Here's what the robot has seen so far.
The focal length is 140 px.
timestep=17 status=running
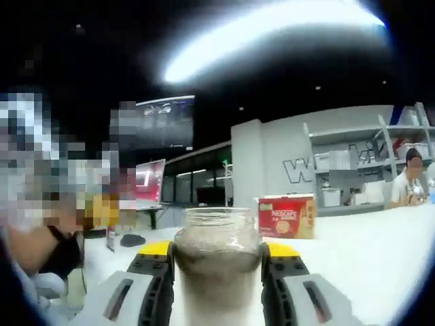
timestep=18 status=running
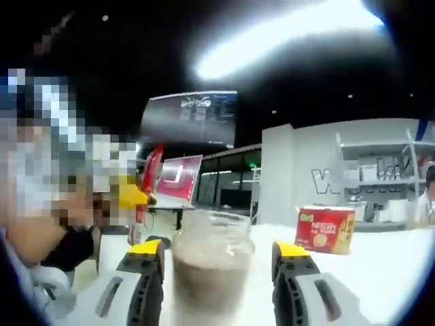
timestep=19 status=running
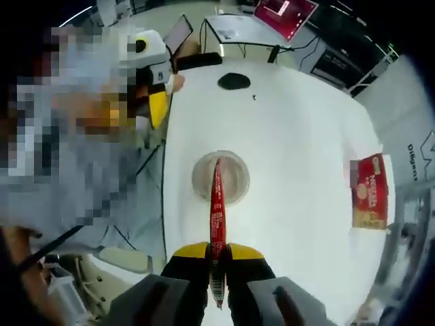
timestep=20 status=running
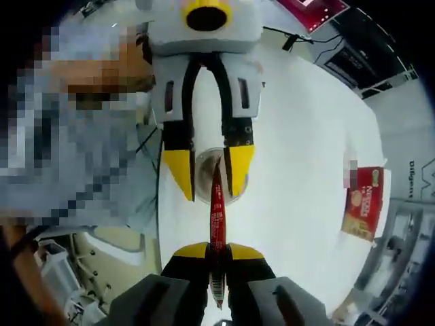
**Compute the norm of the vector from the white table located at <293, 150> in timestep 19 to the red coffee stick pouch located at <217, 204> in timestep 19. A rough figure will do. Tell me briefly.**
My estimate is 33 cm.

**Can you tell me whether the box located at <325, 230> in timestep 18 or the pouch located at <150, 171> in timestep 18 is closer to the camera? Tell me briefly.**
The pouch.

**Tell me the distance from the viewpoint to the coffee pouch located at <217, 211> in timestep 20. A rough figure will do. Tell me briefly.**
Roughly 12 cm from the viewpoint.

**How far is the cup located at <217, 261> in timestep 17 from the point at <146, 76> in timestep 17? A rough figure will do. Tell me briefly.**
Close to 252 cm.

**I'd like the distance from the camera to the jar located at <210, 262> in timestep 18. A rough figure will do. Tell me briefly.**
Roughly 8 cm.

